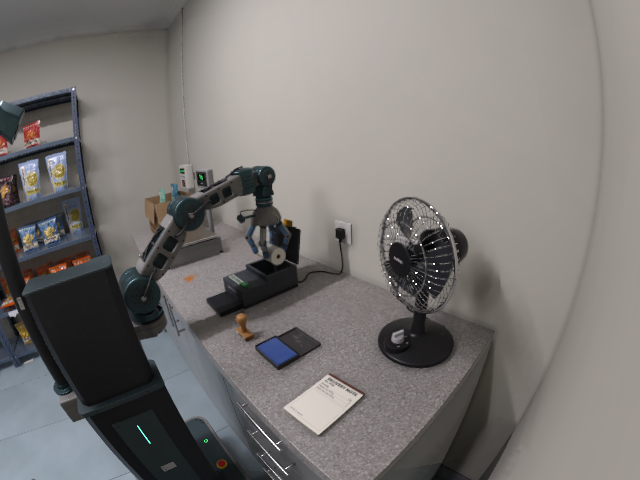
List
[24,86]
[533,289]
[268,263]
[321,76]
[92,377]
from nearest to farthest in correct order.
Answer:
[92,377]
[533,289]
[321,76]
[268,263]
[24,86]

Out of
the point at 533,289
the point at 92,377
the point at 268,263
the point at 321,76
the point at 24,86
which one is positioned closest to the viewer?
the point at 92,377

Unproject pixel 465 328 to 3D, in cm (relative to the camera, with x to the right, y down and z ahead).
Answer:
(42.7, 26.0, 77.8)

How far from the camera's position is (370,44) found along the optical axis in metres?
0.798

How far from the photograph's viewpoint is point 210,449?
1025 millimetres

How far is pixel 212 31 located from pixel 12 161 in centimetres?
207.3

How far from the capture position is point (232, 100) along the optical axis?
59.48 inches

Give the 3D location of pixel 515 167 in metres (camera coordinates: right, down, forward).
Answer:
(0.478, -0.177, 0.606)

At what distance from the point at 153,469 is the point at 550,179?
51.88 inches

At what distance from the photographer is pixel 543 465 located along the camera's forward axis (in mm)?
175

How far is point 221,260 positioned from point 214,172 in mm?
831

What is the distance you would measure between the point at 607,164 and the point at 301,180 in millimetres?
1080

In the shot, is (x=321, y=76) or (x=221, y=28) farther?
(x=221, y=28)

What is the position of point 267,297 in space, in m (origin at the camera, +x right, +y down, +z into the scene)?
(-0.181, 0.198, 1.006)

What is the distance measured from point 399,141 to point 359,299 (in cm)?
52.8

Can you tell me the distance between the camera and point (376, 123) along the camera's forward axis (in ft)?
2.898

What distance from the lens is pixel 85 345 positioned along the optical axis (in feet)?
1.547

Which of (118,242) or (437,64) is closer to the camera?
(437,64)

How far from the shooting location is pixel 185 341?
4.406 feet

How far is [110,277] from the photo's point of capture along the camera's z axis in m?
0.504

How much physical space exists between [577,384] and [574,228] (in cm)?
47.9

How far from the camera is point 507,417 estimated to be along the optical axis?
2.450ft

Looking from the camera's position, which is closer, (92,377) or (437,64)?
(92,377)
